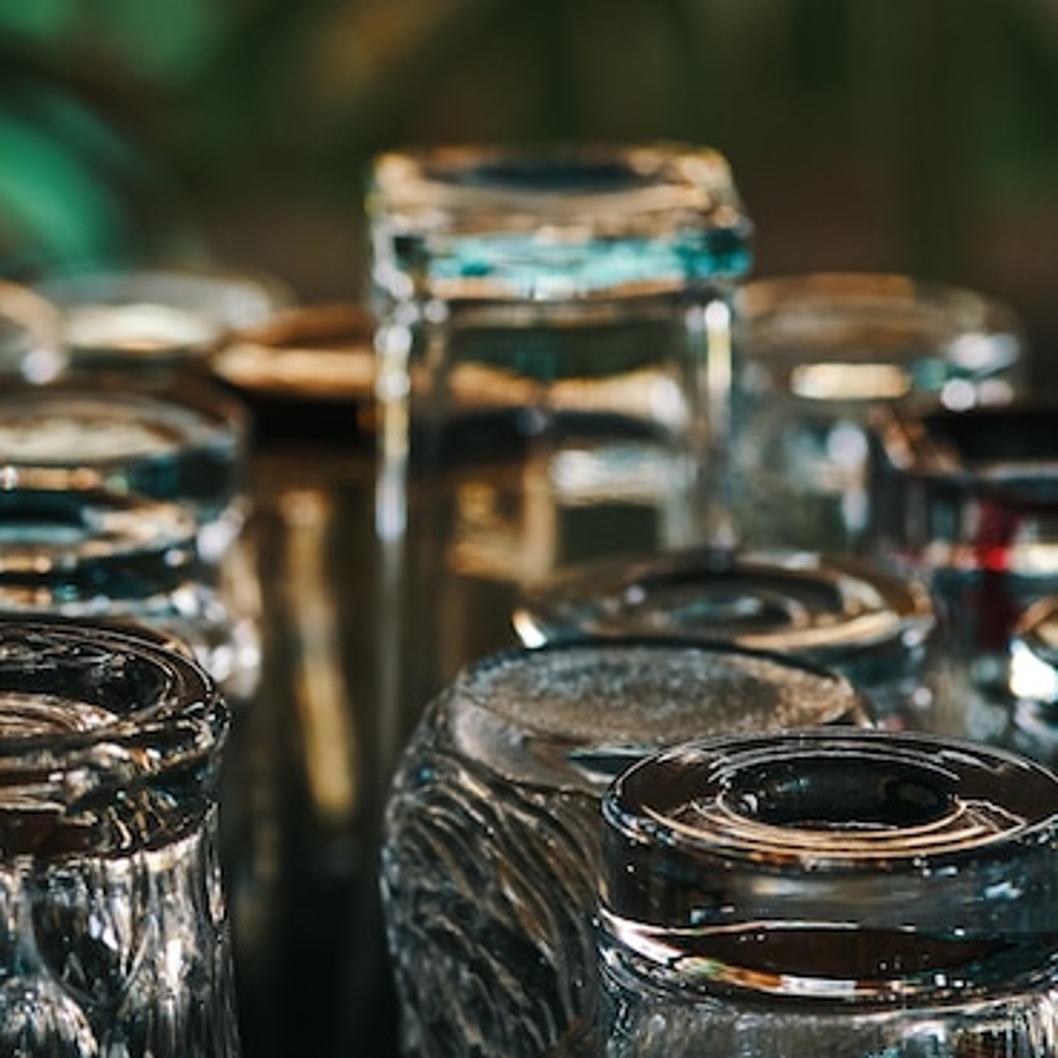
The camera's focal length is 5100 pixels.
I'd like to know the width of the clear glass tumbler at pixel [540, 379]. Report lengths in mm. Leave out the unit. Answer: 63
